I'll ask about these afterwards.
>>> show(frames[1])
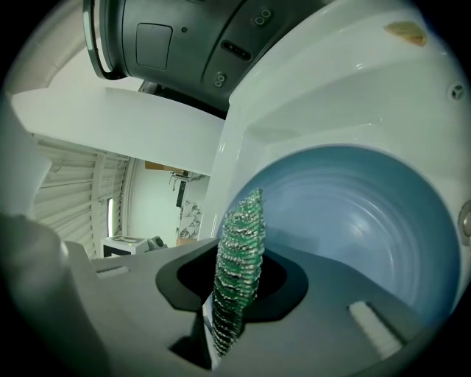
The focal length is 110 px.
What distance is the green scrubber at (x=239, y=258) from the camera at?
7.2 cm
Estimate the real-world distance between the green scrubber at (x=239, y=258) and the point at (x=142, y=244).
14.8 cm
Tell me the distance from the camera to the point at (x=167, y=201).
258.2 cm
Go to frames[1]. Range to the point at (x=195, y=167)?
41.3 cm
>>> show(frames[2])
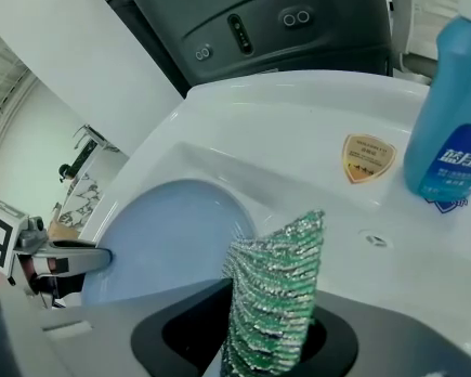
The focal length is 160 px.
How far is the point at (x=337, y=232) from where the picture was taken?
11.6 cm
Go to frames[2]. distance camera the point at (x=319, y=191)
10.8 cm
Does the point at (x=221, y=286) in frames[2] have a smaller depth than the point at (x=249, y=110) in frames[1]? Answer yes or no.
yes
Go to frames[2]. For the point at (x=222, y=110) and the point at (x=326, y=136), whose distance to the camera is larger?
the point at (x=222, y=110)
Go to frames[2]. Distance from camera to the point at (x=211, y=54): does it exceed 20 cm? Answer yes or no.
yes
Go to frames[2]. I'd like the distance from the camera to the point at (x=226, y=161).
18.3 cm
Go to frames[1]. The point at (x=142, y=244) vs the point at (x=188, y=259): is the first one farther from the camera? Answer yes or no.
yes
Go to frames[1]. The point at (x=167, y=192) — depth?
257.9 cm
